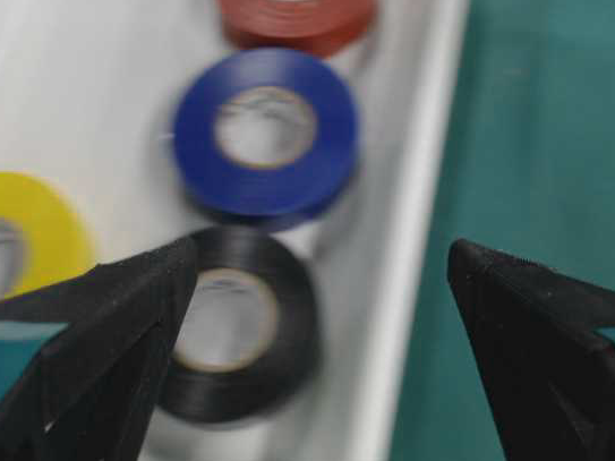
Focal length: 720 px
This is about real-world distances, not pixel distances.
The vector from the spot at x=272, y=374 to the spot at x=174, y=135 has a length of 9.9 centimeters.
The spot at x=368, y=300 lies at roughly 26.2 centimeters from the camera.
The spot at x=488, y=216 sits 27.8 centimeters from the camera.
